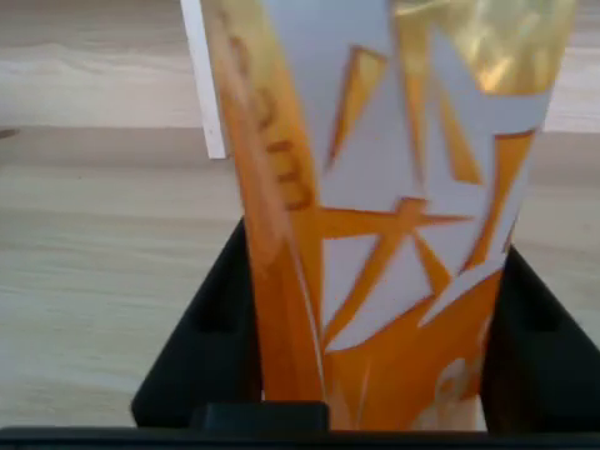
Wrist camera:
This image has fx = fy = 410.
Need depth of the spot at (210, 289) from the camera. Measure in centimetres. Approximately 9 cm
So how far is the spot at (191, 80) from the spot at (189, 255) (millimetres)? Approximately 281 mm
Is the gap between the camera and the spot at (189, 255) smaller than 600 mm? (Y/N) Y
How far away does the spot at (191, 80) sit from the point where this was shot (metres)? Approximately 0.46 m
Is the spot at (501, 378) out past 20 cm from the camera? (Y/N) N
